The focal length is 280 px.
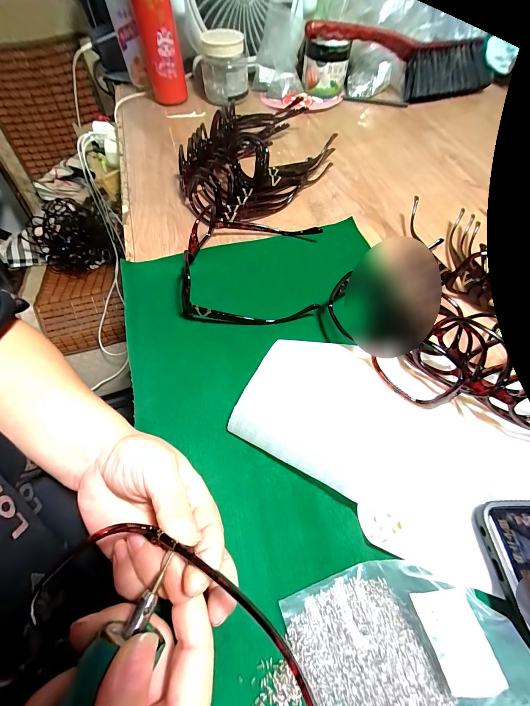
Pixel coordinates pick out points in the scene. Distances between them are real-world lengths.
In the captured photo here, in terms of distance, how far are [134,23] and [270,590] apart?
2.823ft

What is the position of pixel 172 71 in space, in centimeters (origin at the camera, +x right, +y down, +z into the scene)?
(-16.8, -51.1, 50.0)

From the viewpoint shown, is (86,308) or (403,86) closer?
(403,86)

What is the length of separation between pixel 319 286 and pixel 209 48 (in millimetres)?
490

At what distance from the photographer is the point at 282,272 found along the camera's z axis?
0.346m

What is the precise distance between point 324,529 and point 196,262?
0.989ft

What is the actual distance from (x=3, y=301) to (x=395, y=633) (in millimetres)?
394

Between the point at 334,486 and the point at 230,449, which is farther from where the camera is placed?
the point at 230,449

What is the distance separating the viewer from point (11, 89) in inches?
30.80

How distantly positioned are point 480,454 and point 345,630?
161mm

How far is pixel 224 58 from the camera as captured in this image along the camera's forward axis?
49.3cm

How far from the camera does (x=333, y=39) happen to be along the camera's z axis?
1.685ft

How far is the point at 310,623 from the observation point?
0.178 meters

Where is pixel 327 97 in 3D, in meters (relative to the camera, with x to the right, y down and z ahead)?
(0.127, -0.517, 0.559)

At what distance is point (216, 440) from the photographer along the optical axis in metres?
0.239

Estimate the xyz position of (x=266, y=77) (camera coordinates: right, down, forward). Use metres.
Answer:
(0.004, -0.554, 0.555)

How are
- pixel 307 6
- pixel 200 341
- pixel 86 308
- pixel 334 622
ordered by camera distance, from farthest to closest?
1. pixel 86 308
2. pixel 307 6
3. pixel 200 341
4. pixel 334 622

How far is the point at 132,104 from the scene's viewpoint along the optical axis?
20.88 inches

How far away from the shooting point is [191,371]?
273mm

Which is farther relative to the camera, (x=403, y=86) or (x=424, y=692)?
(x=403, y=86)

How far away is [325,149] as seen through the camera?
0.415 meters

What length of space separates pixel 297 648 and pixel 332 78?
817mm

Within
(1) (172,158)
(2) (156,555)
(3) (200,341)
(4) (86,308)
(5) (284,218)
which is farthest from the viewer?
(4) (86,308)
